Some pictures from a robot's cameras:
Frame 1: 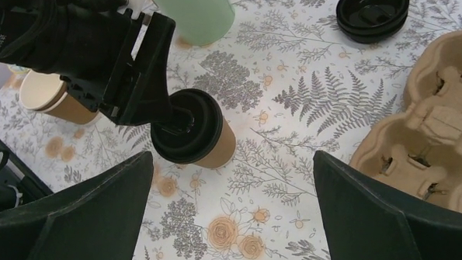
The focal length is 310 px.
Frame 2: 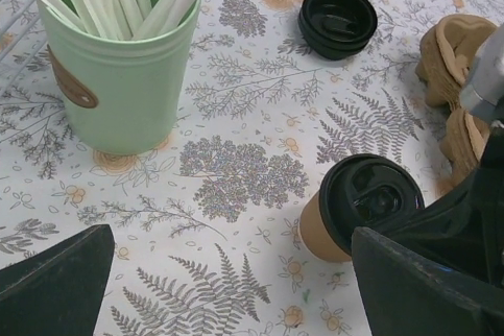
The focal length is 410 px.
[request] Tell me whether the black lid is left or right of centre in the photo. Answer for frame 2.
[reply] Right.
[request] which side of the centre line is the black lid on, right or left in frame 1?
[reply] Right.
